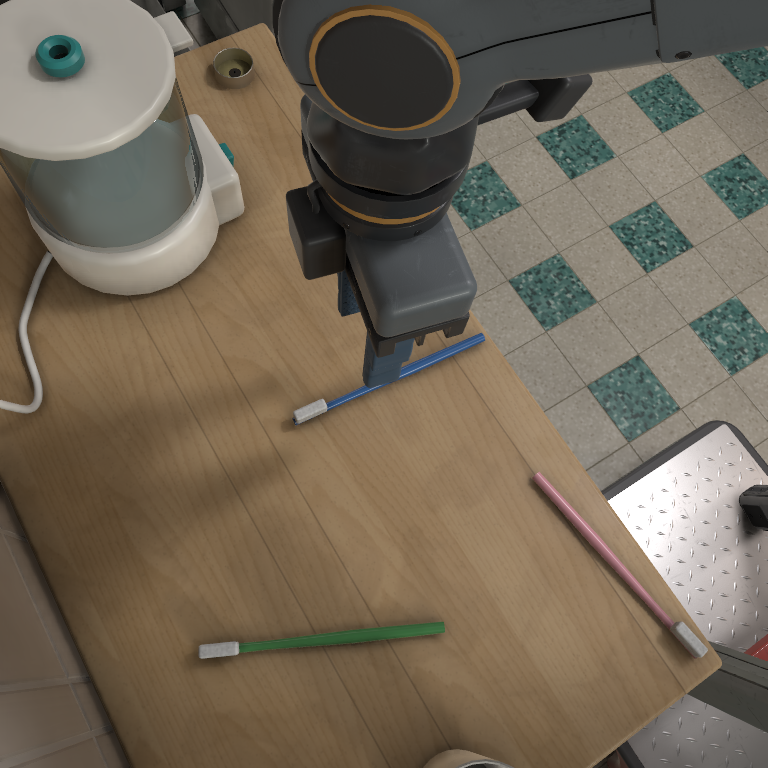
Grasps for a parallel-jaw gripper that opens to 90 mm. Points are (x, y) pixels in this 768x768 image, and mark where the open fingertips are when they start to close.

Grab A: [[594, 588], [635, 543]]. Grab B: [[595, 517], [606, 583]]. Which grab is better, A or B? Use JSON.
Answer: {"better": "A", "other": "slips"}

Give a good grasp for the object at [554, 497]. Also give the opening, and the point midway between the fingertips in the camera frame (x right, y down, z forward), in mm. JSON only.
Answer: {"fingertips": [[598, 574], [624, 549]], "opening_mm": 30, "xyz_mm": [176, 138, 547]}

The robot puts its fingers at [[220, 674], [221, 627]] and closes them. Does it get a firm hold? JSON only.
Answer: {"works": true}

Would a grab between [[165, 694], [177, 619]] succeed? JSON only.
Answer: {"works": false, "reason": "misses"}

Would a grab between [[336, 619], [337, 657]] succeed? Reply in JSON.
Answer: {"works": true}

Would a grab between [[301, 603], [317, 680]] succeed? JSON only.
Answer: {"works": true}

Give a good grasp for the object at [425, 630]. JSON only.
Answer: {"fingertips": [[341, 615], [344, 660]]}

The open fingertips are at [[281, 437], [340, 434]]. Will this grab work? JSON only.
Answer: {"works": false, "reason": "slips"}

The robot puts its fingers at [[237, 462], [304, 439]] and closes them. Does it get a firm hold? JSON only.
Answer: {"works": false, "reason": "misses"}

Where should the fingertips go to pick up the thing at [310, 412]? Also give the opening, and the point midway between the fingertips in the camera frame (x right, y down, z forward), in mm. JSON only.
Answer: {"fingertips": [[301, 398], [318, 432]], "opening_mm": 32, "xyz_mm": [-60, 25, 569]}

